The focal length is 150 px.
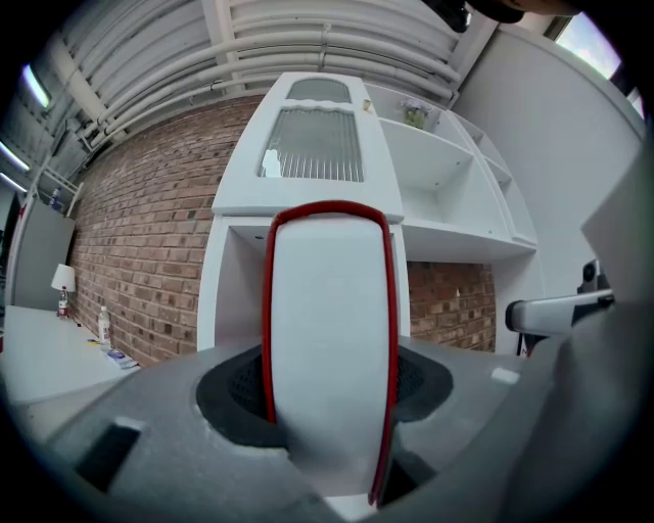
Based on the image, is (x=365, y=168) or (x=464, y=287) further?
(x=464, y=287)

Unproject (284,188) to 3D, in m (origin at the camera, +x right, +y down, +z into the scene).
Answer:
(-0.064, -0.106, 0.215)

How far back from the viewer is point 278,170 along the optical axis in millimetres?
227

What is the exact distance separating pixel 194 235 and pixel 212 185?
242 mm

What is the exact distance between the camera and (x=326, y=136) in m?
0.26

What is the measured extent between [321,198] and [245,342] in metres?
0.20

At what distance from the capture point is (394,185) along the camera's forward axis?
0.23m

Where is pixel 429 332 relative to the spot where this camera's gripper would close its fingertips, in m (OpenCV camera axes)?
(0.377, 0.223, 0.375)

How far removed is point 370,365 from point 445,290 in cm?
65.5

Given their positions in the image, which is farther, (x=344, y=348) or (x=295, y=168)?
(x=295, y=168)

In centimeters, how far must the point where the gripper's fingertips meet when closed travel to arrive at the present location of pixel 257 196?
20.8

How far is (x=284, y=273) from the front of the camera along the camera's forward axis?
8.0 cm

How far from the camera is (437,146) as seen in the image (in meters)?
0.35

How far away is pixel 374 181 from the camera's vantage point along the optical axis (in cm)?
23.1

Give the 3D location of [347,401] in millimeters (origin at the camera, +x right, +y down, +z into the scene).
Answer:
(11, 74, 62)

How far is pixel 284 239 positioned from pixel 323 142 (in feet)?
0.89

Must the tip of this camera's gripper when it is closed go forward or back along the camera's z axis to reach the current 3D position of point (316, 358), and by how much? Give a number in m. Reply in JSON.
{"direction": "back", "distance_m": 0.041}

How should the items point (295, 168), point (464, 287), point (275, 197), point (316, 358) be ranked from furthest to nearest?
1. point (464, 287)
2. point (295, 168)
3. point (275, 197)
4. point (316, 358)

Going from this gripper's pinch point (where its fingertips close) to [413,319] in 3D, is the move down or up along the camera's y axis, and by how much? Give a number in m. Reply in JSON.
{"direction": "down", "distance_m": 0.162}

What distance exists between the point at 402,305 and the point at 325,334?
169 millimetres

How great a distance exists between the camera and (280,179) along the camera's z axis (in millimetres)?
218

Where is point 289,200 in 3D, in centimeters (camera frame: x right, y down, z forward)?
(-5.4, -8.4, 21.0)

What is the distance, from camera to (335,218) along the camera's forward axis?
0.09m

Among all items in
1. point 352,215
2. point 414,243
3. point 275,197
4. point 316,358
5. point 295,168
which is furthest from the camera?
point 414,243

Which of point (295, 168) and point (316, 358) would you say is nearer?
point (316, 358)

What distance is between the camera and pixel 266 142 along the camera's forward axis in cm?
23.9
